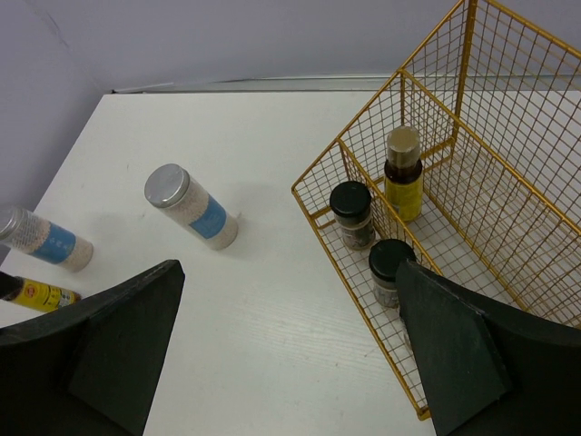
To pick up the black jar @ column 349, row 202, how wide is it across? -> 0.037 m.
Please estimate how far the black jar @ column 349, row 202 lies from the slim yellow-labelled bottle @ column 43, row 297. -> 0.477 m.
